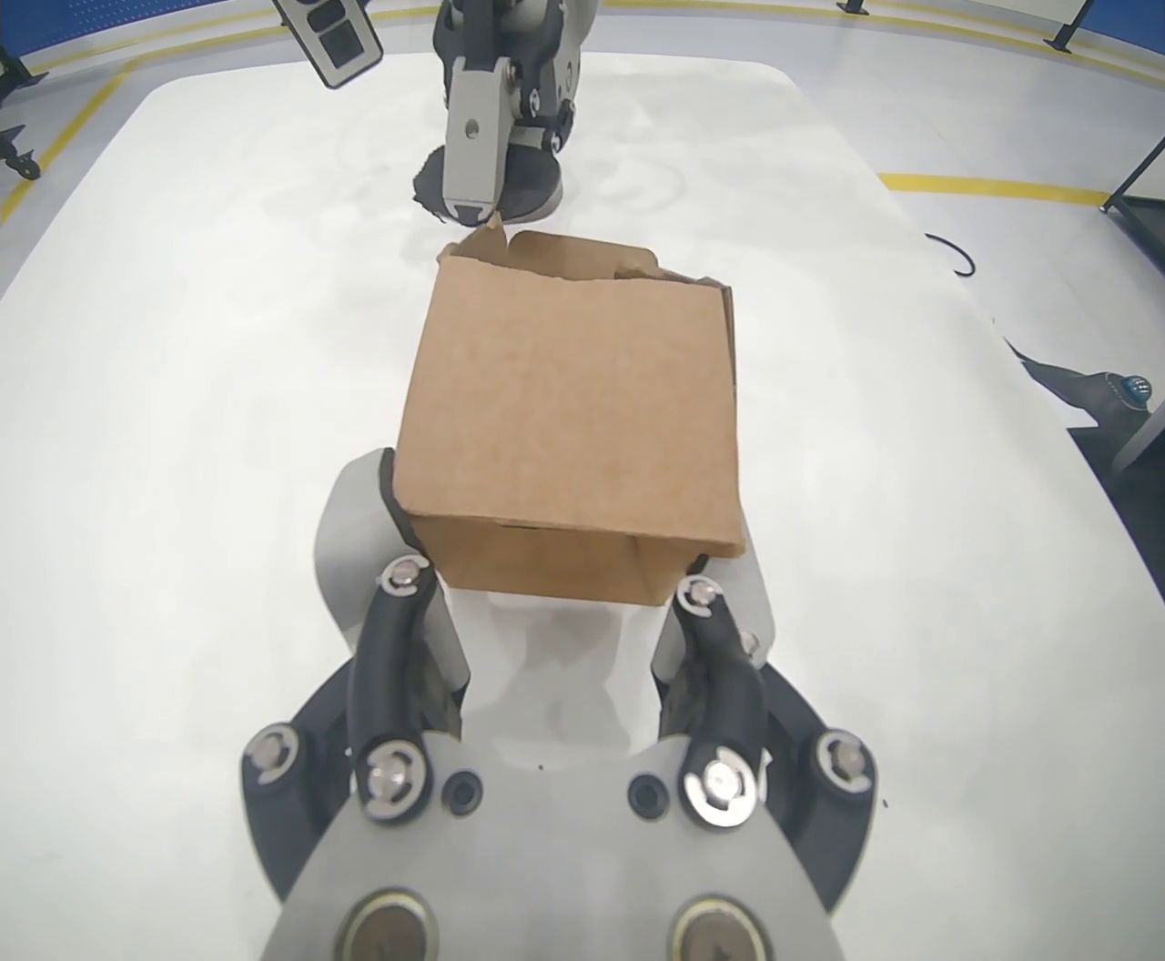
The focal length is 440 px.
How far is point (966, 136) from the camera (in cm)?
149.3
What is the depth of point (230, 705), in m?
0.139
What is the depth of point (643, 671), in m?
0.151
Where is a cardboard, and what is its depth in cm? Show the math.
Position in the image: (568, 441)
Endpoints: (407, 396), (734, 428)
Span in pixels = sqrt((734 - 407)**2 + (428 - 396)**2) = 329 px
Actual span ~ 7.8 cm
Depth = focal length * actual span / span in pixels = 440 * 7.8 / 329 = 10.4 cm
